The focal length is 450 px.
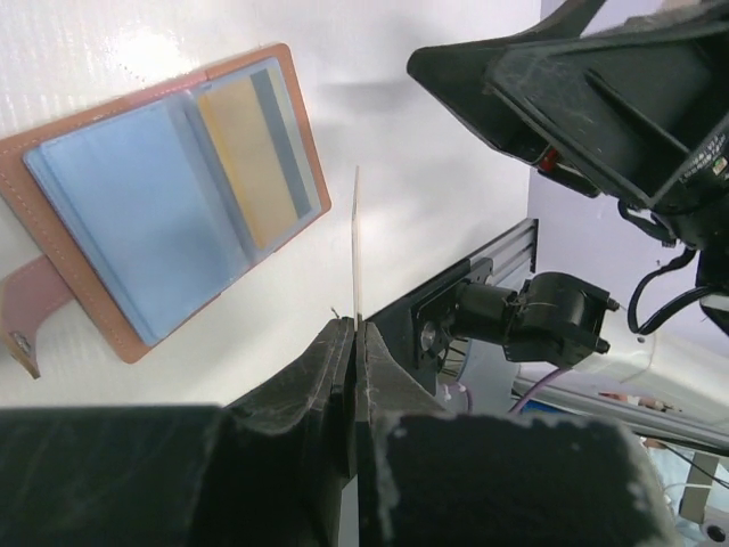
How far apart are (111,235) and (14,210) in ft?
0.11

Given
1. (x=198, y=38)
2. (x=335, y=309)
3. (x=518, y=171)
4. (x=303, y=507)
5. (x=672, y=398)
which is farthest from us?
(x=518, y=171)

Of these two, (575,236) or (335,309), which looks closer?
(335,309)

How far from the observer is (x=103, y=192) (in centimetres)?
18.2

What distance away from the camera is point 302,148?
27.3cm

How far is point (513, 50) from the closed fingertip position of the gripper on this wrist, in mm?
110

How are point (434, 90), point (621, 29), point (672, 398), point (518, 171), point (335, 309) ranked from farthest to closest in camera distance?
point (518, 171) > point (672, 398) > point (335, 309) > point (434, 90) > point (621, 29)

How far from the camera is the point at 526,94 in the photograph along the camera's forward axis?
16.0cm

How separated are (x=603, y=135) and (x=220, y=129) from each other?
174 millimetres

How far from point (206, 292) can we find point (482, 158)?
0.38 m

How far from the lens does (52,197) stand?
0.17 meters

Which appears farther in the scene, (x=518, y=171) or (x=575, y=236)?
(x=575, y=236)

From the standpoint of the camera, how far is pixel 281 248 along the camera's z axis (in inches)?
10.94

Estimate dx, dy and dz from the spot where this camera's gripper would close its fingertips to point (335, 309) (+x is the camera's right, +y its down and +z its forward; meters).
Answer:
(-0.021, 0.007, 0.184)

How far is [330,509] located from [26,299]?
15.8 cm

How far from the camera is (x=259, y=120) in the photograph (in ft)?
0.79

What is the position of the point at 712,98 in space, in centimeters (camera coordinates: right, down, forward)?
(12.8, -6.7, 16.5)

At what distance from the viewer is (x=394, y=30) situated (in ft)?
1.11

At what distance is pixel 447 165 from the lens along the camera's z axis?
0.45 metres

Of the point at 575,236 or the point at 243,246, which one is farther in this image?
the point at 575,236

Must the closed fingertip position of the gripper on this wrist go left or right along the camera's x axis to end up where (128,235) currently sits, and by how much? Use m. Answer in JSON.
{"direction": "left", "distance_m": 0.101}

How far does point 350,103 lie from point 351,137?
0.02 metres

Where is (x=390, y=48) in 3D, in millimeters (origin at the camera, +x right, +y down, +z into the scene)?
(16, -174, 336)

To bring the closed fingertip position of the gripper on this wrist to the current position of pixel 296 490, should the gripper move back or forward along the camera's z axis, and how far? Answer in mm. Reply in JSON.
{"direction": "back", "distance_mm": 93}

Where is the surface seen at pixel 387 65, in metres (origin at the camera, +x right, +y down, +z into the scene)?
(0.014, -0.161, 0.337)

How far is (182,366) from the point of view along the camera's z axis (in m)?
0.23

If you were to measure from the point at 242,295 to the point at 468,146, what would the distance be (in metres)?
0.32
